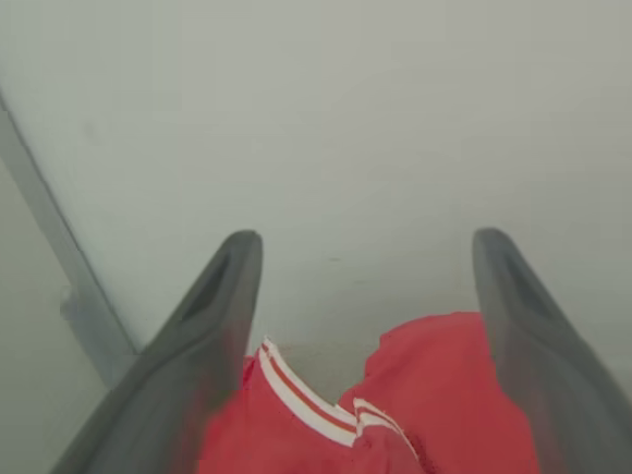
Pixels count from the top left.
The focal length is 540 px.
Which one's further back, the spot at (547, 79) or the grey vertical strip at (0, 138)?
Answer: the grey vertical strip at (0, 138)
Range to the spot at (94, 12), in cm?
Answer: 52.1 cm
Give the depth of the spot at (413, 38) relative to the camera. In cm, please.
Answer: 40.0 cm
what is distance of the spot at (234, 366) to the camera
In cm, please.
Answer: 9.3 cm
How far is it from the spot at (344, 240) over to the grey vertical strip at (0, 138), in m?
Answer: 0.384 m
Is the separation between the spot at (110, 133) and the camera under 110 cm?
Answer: yes
